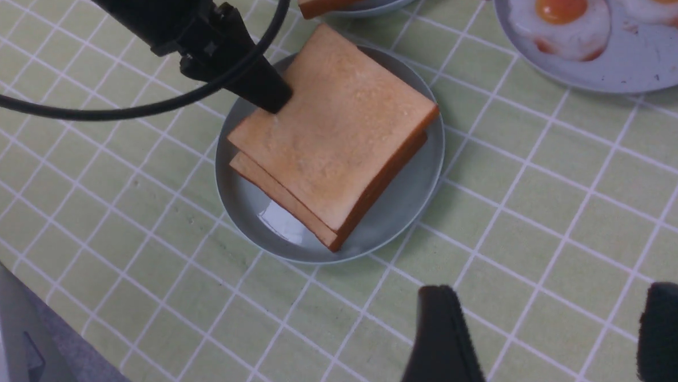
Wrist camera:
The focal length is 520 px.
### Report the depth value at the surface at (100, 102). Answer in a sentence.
The surface at (100, 102) sits about 0.503 m away.

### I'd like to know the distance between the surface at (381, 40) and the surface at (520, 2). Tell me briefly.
Around 0.116 m, point to point.

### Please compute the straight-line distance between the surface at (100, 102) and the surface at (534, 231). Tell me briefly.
Roughly 0.408 m.

